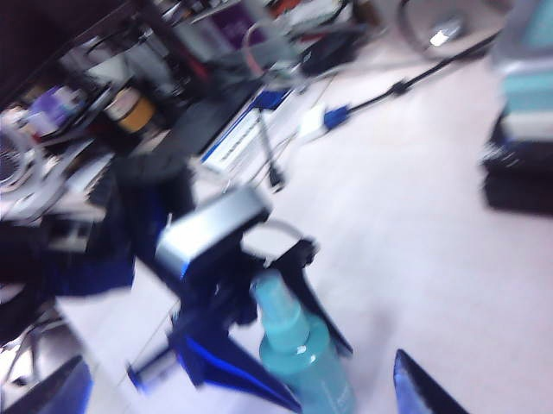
Query: How far off are the gripper fingertips from the sprayer at (307, 362)?
Result: 15.9 cm
Query: How far off are the gripper fingertips from the lid at (275, 297)?
Result: 14.4 cm
